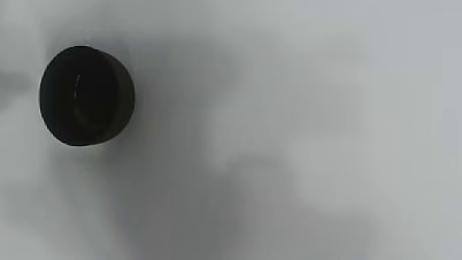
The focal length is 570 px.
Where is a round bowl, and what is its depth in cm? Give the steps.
Location: (86, 96)
Opposite edges: (87, 46), (87, 145)
Size in the image = 145 - 46 = 99 px
True size: about 4.9 cm
Distance from the camera = focal length * true size / size in the image = 570 * 4.9 / 99 = 28.2 cm
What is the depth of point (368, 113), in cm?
25.6
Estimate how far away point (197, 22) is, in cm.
29.2
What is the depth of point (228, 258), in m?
0.288
